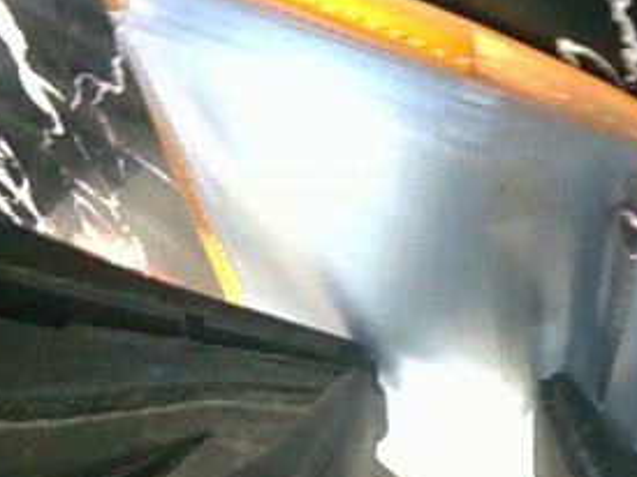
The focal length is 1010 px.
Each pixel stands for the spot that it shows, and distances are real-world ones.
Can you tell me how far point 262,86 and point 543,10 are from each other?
0.039 meters

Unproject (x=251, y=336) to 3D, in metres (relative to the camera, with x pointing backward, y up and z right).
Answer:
(-0.147, -0.014, -0.009)

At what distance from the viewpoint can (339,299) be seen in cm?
15.3

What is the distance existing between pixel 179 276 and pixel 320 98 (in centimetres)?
11.5

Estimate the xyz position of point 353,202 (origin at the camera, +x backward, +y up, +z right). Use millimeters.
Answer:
(-131, 5, 5)

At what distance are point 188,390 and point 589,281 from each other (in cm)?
5.3

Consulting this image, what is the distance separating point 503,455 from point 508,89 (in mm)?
70

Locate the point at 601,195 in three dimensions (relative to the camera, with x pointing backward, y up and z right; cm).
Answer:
(-10.4, 0.5, 3.0)

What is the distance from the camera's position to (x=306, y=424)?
4.65 inches

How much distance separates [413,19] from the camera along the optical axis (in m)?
0.110

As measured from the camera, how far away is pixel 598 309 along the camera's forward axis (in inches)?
4.56

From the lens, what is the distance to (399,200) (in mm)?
125

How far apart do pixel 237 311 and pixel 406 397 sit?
31 millimetres

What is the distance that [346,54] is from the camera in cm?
11.5

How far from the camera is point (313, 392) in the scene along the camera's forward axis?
0.481ft

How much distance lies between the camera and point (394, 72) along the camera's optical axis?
0.366ft

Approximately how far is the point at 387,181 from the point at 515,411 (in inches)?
1.64

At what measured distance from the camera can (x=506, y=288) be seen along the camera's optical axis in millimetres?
125
